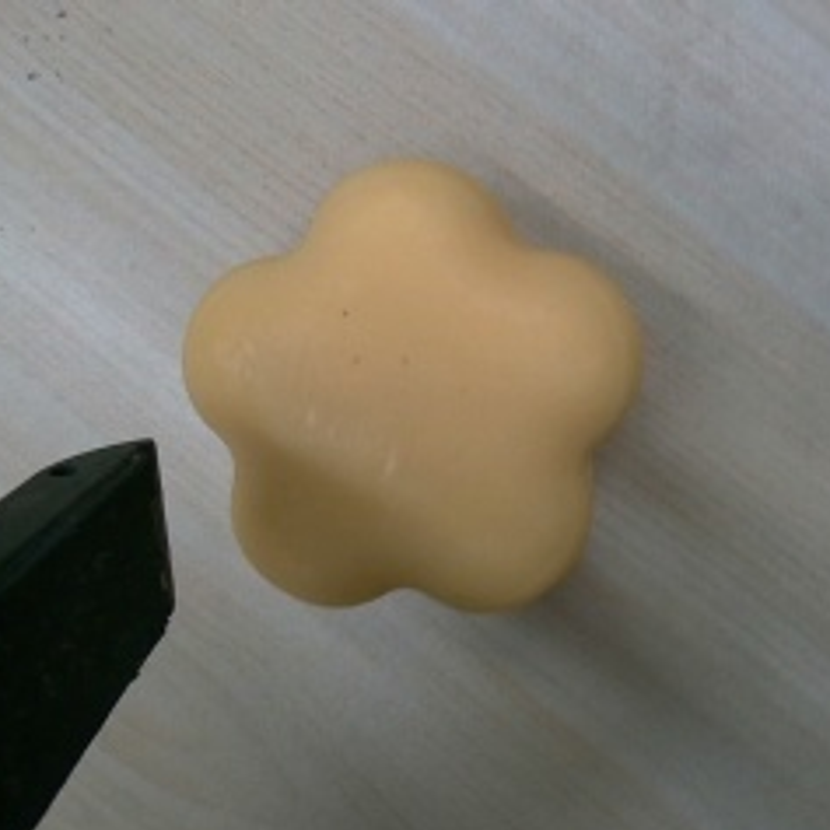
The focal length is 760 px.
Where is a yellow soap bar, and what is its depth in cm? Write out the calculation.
Position in the image: (415, 351)
Edge pixels: (187, 385), (635, 385)
Size in the image = 635 - 187 = 448 px
Actual size: about 6.0 cm
Depth = focal length * actual size / size in the image = 760 * 6.0 / 448 = 10.2 cm
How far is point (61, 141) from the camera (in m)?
0.136
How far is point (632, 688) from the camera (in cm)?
13.2
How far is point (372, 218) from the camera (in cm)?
9.8
